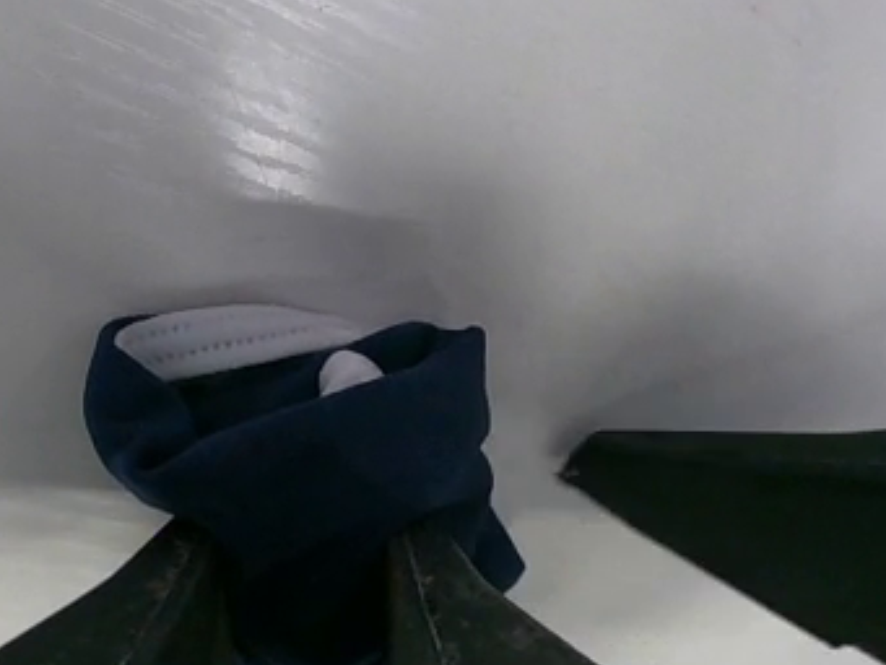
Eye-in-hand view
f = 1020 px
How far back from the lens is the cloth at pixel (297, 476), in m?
0.129 m
